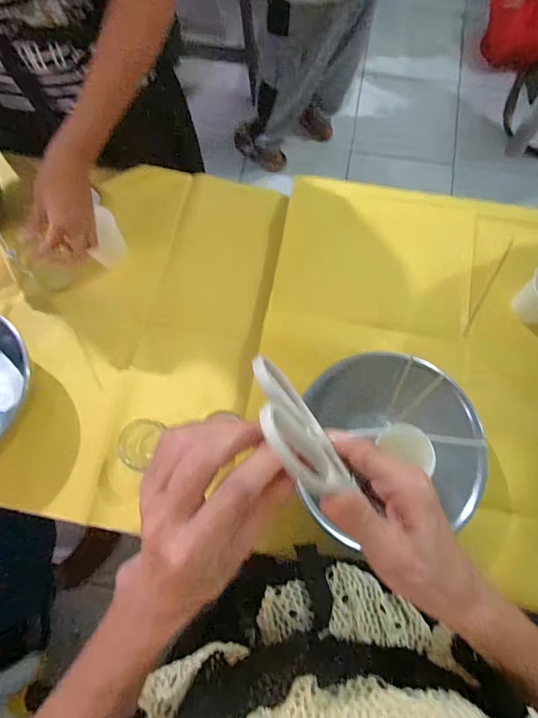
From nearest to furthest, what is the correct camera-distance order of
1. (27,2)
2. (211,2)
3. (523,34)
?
(27,2) → (523,34) → (211,2)

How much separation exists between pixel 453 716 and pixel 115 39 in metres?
0.712

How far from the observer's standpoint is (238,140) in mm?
1543

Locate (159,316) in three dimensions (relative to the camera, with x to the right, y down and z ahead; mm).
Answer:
(-179, -77, 721)

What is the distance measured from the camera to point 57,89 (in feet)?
2.010

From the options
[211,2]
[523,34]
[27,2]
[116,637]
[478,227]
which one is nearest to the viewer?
[116,637]

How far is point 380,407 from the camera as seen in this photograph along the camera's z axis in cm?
55.7

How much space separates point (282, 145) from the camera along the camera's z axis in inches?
57.46

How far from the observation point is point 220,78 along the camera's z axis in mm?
1686

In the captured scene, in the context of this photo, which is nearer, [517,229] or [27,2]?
[27,2]

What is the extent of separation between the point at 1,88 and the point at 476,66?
1675mm

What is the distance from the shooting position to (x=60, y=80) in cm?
60.4

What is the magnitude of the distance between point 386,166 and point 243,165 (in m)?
0.531

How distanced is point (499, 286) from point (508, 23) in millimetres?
1365

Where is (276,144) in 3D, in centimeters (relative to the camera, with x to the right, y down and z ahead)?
(3.7, -76.8, 145.7)

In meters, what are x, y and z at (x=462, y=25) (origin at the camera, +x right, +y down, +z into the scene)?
(0.780, -1.334, 1.562)

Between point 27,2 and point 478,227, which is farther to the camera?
point 478,227

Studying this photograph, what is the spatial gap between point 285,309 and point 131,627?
17.92 inches

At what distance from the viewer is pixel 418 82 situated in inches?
60.57

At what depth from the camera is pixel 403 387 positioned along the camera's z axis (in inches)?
21.72

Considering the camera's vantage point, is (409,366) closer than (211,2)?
Yes

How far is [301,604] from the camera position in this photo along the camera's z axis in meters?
0.401

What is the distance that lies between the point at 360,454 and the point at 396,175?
148.2cm
